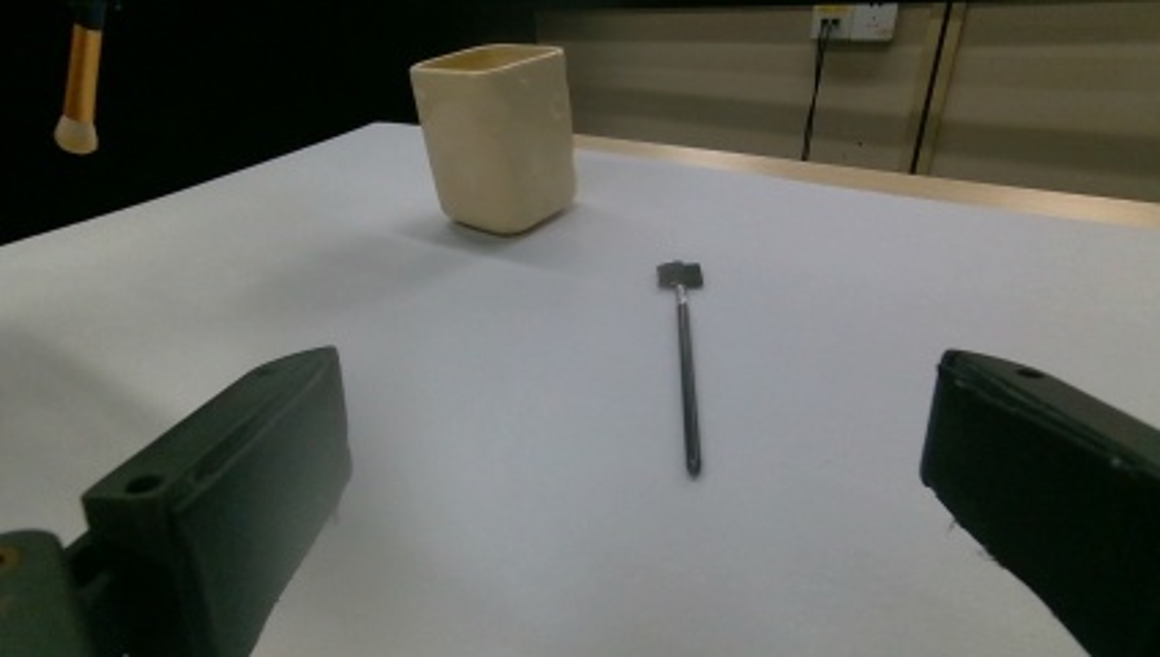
the cup distance to camera (inches)	13.9
the cup grip opening (inches)	3.9
